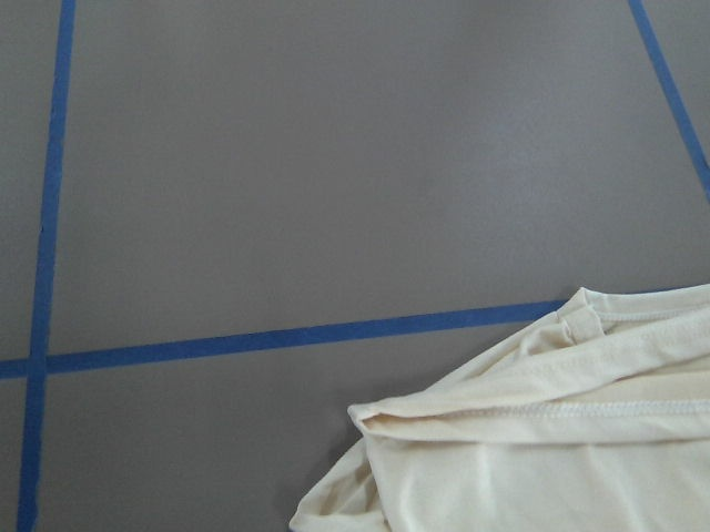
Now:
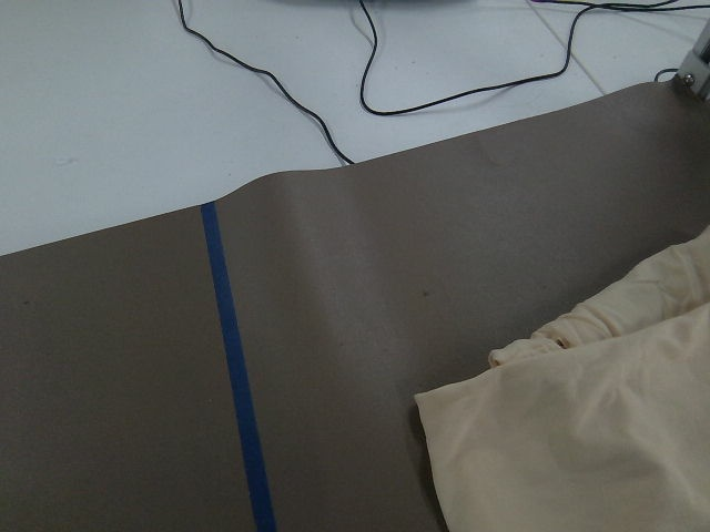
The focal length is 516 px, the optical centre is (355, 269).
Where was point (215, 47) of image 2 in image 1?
out of view
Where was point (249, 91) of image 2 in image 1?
out of view
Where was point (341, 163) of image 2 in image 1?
out of view
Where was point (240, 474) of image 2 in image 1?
[54, 51]
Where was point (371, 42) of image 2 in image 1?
out of view
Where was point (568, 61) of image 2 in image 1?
out of view
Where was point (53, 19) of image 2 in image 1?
out of view
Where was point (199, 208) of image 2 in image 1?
out of view
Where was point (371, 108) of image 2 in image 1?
out of view
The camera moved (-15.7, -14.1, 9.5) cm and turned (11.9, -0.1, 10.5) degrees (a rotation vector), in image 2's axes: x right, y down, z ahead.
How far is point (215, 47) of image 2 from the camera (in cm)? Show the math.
In image 1: out of view, so can't triangulate
Depth ~ 62.7 cm
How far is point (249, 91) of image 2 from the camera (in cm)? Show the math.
In image 1: out of view, so can't triangulate
Depth ~ 58.2 cm
